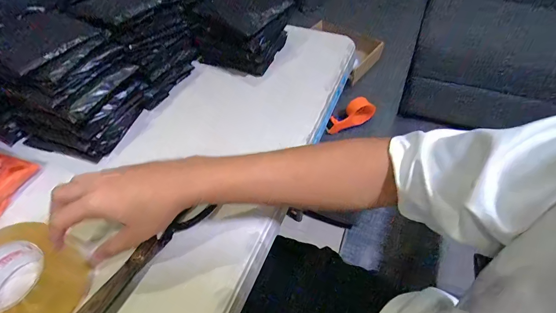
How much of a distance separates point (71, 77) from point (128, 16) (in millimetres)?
132

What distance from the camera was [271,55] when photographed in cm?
59.7

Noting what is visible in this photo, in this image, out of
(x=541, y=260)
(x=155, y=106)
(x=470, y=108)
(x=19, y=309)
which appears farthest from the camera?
(x=470, y=108)

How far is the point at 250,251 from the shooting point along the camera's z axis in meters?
0.398

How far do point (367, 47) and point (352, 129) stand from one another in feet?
1.049

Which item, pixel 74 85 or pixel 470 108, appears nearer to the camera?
pixel 74 85

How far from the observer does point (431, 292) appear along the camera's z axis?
484 millimetres

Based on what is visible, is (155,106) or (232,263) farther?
(155,106)

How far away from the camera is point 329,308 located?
1.987 ft

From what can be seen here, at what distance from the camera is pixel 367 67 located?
1023mm

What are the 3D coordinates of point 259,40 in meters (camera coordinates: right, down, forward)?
(-0.033, -0.208, 0.577)

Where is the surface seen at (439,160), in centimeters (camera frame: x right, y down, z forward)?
(15.7, 0.4, 31.4)

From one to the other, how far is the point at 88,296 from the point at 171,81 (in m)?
0.372

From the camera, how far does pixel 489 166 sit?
279 mm

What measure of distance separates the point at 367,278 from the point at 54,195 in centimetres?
50.6

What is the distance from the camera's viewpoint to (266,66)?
602 millimetres

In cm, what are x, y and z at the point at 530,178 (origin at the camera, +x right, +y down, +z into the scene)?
(20.2, 1.7, 25.8)

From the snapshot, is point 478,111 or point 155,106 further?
point 478,111

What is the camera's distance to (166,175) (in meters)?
0.338

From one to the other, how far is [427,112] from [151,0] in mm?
873

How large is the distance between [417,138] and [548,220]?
0.446ft

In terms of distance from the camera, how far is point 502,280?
28.2 cm

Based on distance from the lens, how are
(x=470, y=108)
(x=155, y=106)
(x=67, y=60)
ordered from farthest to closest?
(x=470, y=108) > (x=155, y=106) > (x=67, y=60)
